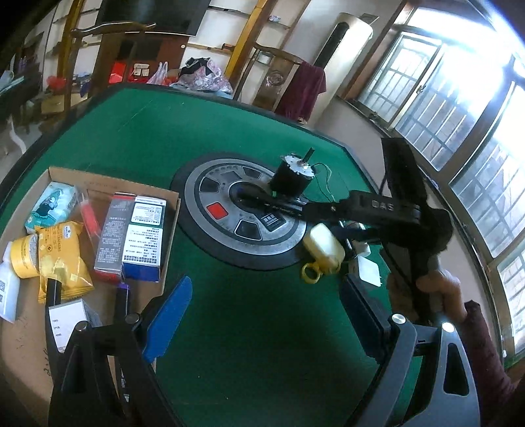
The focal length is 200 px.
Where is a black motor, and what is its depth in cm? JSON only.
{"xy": [292, 179], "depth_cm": 29.5}
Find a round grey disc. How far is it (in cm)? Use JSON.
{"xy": [243, 217], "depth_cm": 26.2}
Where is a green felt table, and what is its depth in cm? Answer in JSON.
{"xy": [138, 138], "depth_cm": 27.8}
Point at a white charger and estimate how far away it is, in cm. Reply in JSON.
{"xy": [369, 271], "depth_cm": 26.4}
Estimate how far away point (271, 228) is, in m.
0.270
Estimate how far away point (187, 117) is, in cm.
37.9
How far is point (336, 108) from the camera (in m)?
1.616
